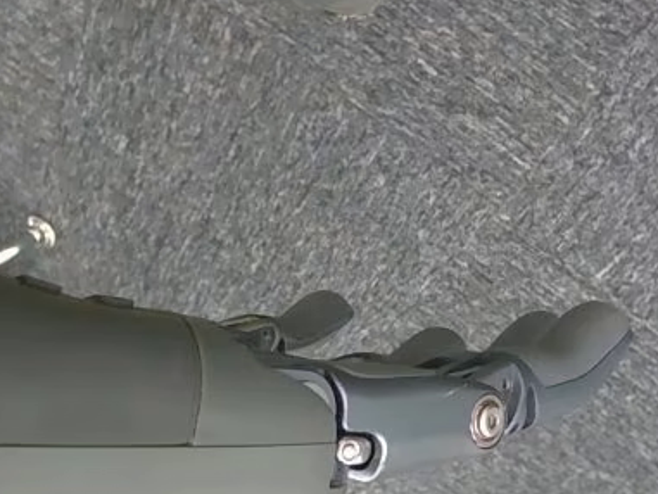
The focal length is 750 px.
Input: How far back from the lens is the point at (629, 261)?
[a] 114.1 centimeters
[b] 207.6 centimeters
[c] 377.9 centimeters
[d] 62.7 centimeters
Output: [d]
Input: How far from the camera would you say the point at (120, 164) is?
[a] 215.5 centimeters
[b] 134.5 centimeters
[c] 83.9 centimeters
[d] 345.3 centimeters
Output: [c]
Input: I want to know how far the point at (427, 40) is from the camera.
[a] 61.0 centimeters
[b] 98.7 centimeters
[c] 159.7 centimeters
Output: [a]
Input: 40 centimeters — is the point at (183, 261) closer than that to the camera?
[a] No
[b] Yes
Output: [a]
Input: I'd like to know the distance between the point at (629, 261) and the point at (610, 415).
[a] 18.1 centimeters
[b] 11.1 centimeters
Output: [a]
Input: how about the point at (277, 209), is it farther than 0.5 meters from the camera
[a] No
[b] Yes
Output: [b]
